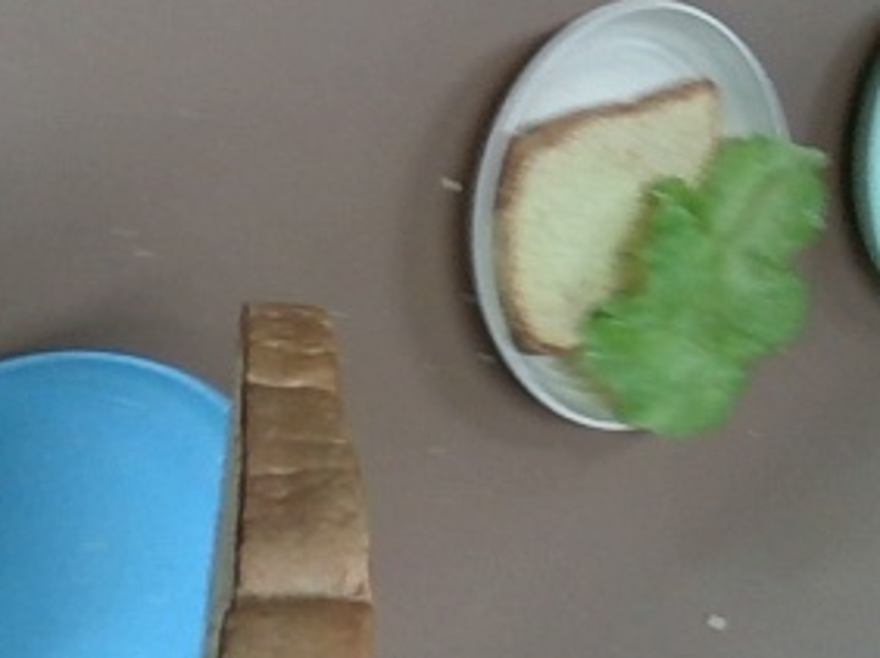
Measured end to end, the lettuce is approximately 15.7 centimetres.
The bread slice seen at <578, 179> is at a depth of 53.4 centimetres.
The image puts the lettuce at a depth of 57.1 centimetres.
